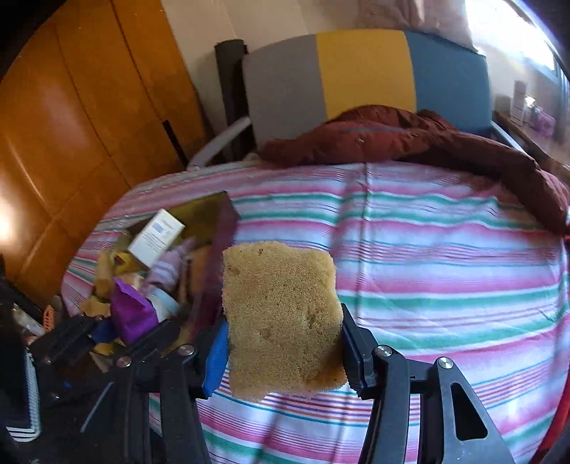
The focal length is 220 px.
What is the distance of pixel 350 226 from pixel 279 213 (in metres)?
0.116

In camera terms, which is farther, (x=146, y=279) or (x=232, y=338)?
(x=146, y=279)

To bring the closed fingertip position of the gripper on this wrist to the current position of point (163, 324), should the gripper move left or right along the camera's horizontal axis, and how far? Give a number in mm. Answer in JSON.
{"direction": "left", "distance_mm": 84}

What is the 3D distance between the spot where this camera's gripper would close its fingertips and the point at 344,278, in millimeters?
131

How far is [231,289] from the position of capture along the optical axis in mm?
111

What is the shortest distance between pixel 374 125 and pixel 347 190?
15.8cm

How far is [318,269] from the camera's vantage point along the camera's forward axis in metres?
0.113

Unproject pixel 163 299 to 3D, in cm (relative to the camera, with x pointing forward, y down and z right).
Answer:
(24.3, 6.4, -15.3)

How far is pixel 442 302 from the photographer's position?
192mm

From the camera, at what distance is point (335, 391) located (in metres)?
0.166

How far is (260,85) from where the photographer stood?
2.628 ft

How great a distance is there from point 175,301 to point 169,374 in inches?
8.62

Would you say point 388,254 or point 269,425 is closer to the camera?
point 269,425

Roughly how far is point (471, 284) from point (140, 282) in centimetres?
44.4

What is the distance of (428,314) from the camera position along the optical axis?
0.621ft

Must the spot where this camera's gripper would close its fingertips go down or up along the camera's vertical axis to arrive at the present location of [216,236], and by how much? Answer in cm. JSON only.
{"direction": "up", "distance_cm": 5.3}

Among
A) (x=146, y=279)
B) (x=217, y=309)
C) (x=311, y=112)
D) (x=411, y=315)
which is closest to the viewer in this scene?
(x=411, y=315)

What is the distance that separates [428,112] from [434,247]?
2.337 ft

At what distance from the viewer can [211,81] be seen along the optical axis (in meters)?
1.051

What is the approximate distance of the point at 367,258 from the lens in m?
0.252

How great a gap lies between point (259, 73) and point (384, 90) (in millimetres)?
561

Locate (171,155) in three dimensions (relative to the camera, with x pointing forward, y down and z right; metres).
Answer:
(1.070, -0.549, -0.658)

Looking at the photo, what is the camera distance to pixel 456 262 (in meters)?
0.216

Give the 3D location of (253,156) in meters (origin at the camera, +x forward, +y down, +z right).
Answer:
(1.048, -0.479, -0.159)

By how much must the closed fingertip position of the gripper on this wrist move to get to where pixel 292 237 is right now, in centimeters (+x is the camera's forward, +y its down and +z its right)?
(17.6, -5.3, 1.1)

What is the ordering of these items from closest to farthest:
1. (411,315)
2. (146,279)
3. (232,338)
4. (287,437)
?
(232,338) → (287,437) → (411,315) → (146,279)
